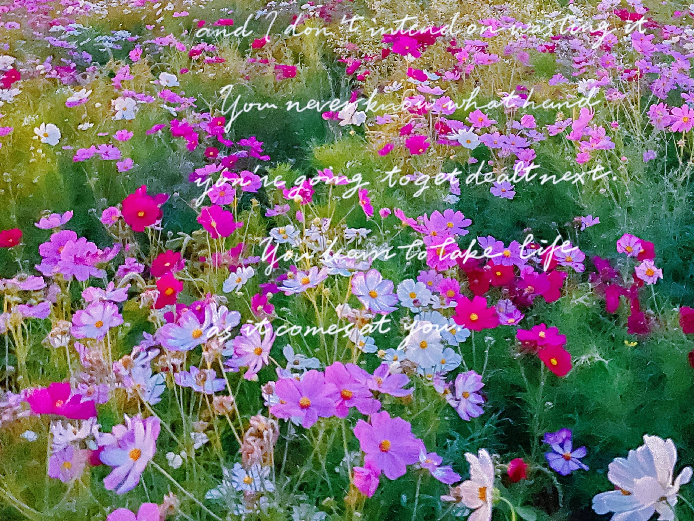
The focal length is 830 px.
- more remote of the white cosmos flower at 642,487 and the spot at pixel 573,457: The spot at pixel 573,457
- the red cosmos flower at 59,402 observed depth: 0.719 m
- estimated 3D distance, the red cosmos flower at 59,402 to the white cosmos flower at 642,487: 0.491 m
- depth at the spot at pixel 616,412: 0.941 m
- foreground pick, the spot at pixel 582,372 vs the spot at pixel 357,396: The spot at pixel 357,396
